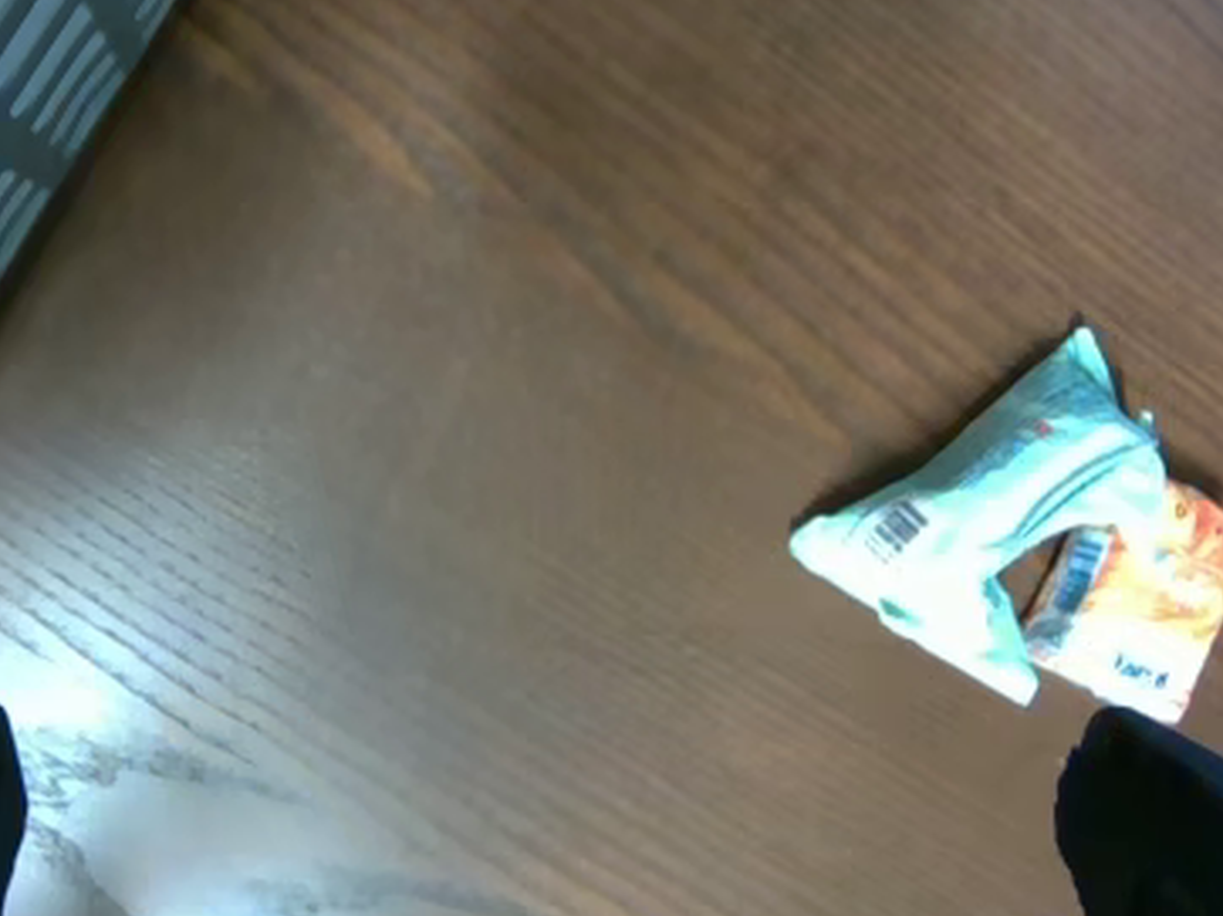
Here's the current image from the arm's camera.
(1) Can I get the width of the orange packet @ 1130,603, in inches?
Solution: 2.1
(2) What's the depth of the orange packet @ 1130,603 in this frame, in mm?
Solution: 362
